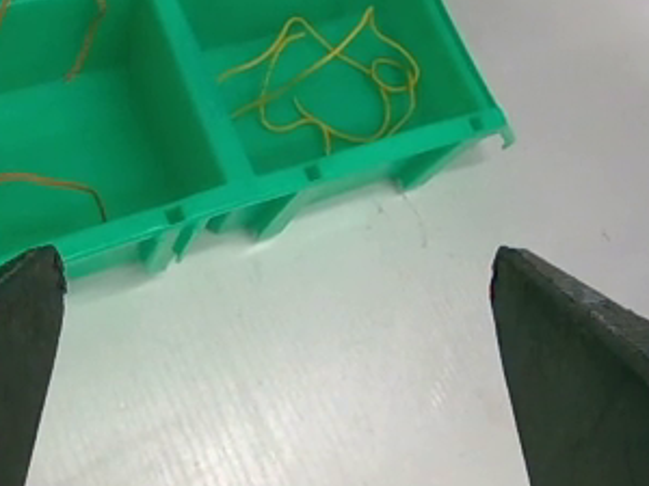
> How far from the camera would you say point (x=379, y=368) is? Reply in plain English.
Estimated at 42.6 centimeters.
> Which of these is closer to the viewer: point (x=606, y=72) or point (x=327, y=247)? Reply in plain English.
Closer: point (x=327, y=247)
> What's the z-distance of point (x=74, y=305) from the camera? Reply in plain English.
About 38.5 centimeters.
